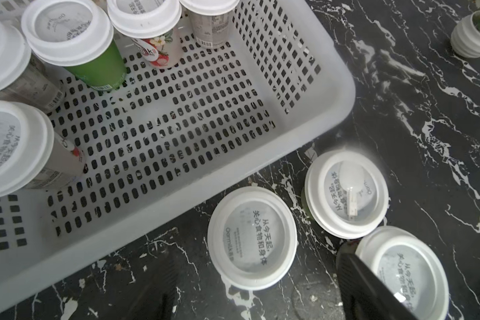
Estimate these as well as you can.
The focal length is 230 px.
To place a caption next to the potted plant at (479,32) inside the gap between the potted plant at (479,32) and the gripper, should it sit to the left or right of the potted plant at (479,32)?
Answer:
left
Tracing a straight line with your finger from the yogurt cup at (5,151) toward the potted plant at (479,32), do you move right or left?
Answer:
right
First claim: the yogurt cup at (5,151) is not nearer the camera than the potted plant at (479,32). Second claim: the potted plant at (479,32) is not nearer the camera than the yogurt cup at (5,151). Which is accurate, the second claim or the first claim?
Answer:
the second claim
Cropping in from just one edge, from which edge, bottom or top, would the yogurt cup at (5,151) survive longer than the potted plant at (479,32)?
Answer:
top
